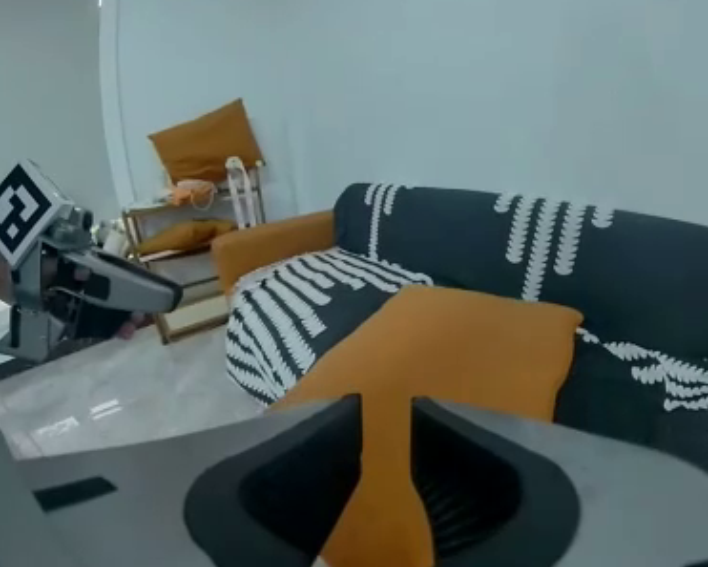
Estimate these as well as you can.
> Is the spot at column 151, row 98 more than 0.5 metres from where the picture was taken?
yes
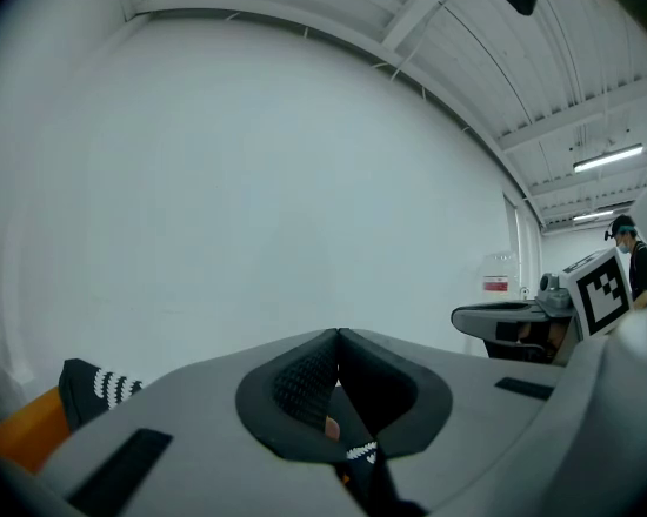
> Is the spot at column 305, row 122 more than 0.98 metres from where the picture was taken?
no
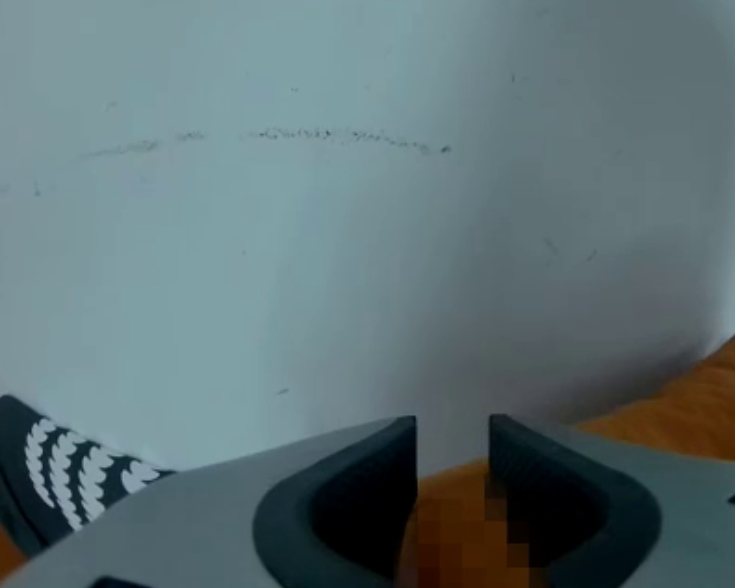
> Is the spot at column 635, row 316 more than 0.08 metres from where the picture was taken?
yes
